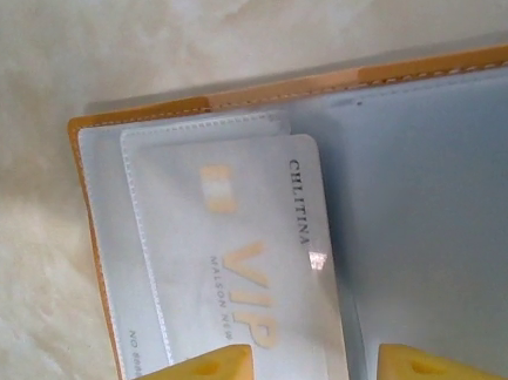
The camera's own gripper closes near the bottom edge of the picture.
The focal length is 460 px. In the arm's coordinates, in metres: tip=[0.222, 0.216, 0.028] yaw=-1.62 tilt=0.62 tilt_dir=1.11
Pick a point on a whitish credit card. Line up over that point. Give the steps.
Whitish credit card: pixel (245, 259)
Going straight down, the gripper lands at: (346, 339)
Gap right in the picture ≈ -0.026 m
Gap up in the picture ≈ 0.015 m
Picture right, in the arm's axes = (cos(yaw), sin(yaw)) = (cos(-1.62), sin(-1.62)) = (-0.049, -0.999)
Picture up, in the arm's axes = (-sin(yaw), cos(yaw)) = (0.999, -0.049)
Move = gap right × picture right + gap up × picture up = -0.026 × (-0.049, -0.999) + 0.015 × (0.999, -0.049) = (0.016, 0.025) m
Goal = tip + move = (0.222, 0.216) + (0.016, 0.025) = (0.238, 0.241) m
Length of the move = √(0.016² + 0.025²) = 0.030 m
Lined up to begin with (within 0.02 m)? 0.030 ≥ 0.02, so no
